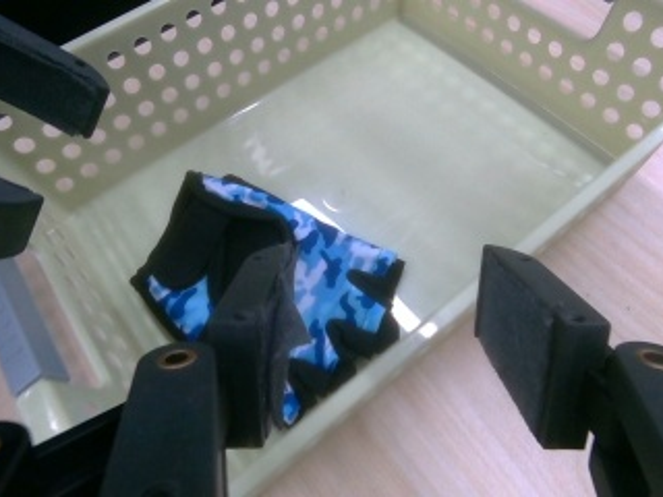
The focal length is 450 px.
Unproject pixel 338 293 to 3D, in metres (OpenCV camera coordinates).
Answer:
(0.004, 0.021, 0.212)

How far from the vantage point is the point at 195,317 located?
0.210 m

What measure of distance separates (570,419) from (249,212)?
0.167m

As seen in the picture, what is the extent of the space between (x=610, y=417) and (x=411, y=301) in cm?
16.0

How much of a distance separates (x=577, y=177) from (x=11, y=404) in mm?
318

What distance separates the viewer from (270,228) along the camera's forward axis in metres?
0.216

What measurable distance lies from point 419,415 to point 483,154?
0.152 metres

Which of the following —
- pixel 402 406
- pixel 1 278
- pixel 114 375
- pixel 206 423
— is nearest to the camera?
pixel 206 423

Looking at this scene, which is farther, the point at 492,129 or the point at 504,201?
the point at 492,129

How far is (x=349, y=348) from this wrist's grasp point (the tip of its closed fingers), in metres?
0.097

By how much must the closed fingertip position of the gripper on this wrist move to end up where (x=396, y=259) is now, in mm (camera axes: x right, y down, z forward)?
(20, -1, 112)

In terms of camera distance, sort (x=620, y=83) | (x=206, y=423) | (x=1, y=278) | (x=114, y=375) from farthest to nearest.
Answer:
1. (x=620, y=83)
2. (x=114, y=375)
3. (x=1, y=278)
4. (x=206, y=423)

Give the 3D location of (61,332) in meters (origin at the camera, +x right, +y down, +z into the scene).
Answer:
(-0.140, 0.044, 0.237)

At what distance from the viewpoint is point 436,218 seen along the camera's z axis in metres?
0.246

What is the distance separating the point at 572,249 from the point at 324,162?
0.146 m

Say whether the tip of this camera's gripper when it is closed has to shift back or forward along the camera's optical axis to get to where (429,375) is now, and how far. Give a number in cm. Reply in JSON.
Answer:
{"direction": "forward", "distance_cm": 9.7}

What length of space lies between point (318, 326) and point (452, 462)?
0.272ft

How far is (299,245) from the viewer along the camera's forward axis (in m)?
0.214

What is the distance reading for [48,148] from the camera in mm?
236

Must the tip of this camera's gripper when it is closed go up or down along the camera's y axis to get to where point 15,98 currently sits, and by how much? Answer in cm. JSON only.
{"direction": "up", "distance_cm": 5.5}

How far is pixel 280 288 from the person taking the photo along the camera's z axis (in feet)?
0.297

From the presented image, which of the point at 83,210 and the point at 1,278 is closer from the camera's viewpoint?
the point at 1,278

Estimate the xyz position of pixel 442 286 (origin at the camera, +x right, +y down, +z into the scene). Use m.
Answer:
(0.056, 0.020, 0.228)

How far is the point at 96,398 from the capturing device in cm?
15.7

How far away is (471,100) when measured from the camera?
28.1 cm

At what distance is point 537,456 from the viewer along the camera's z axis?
18.9 centimetres
